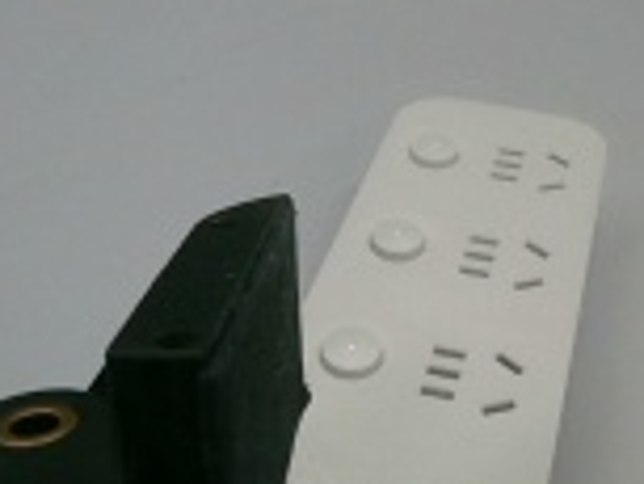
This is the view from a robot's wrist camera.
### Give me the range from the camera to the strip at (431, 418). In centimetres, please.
20.3

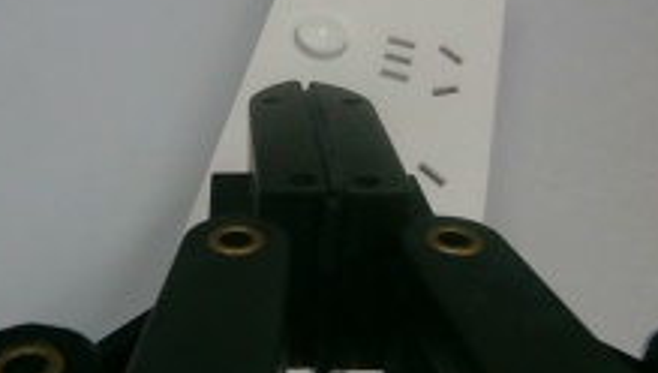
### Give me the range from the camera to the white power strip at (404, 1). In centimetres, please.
20.2

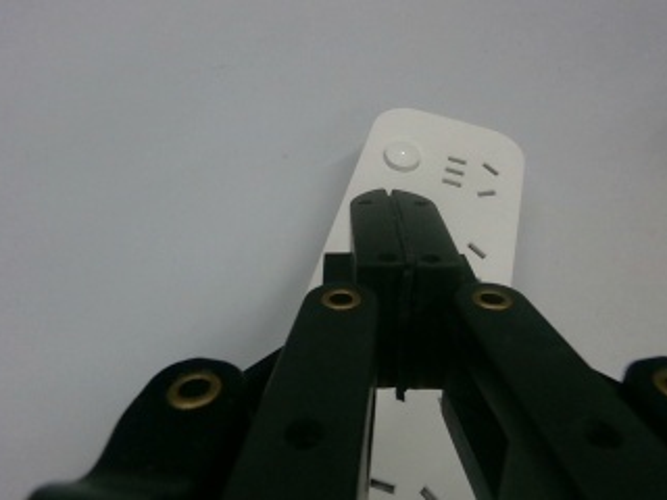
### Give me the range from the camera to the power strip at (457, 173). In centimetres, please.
18.6

